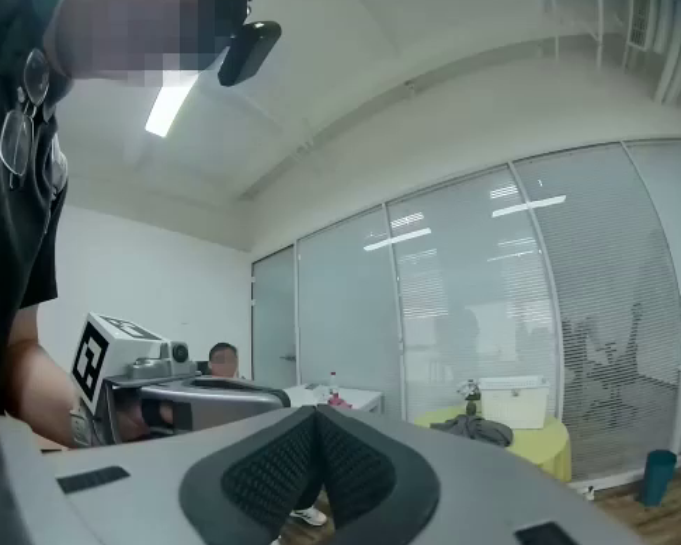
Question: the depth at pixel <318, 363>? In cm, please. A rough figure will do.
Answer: Approximately 194 cm.

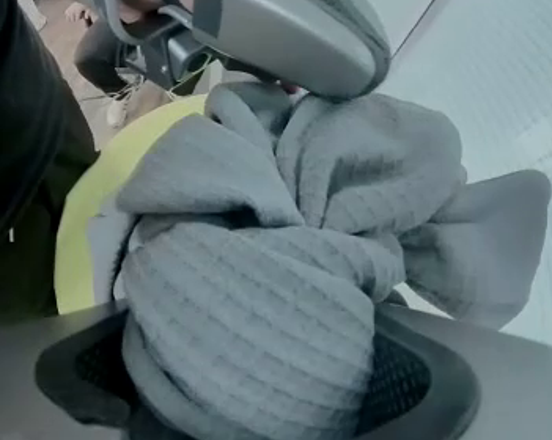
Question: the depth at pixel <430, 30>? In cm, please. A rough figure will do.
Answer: Approximately 49 cm.

